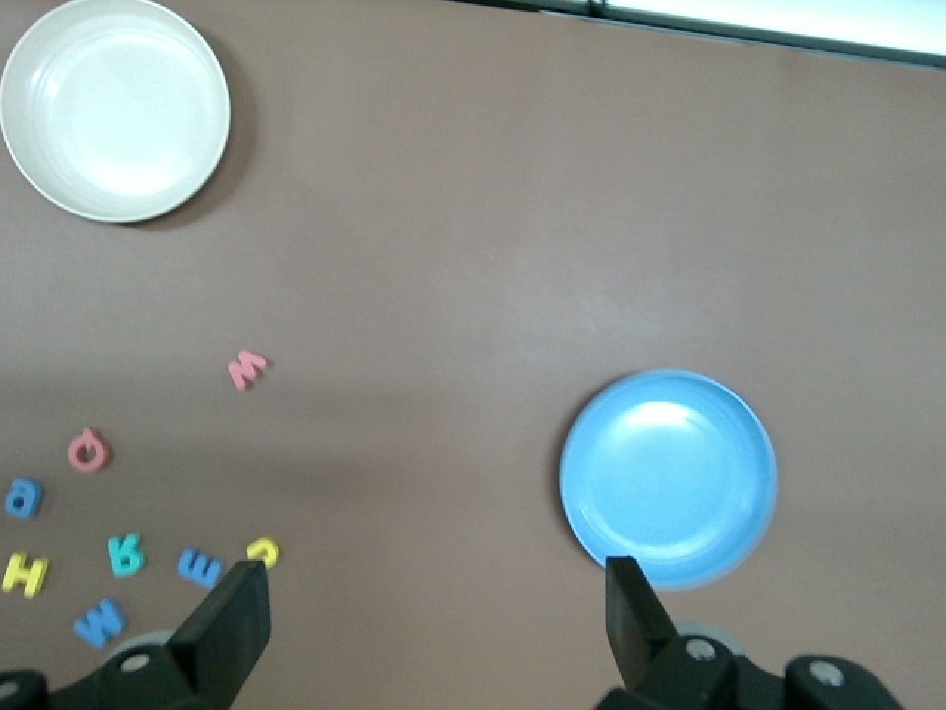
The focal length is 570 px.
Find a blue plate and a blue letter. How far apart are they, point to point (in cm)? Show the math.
Blue plate: pixel (668, 481), depth ≈ 54.1 cm
Blue letter: pixel (104, 621), depth ≈ 52.9 cm
Difference in the image plane ≈ 54.6 cm
Depth difference = 54.1 − 52.9 = 1.2 cm
Straight-line distance = √(difference in the image plane² + depth difference²) = √(54.6² + 1.2²) = 54.6 cm
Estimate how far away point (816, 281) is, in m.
0.546
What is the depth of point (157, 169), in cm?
52.6
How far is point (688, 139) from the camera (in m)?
0.541
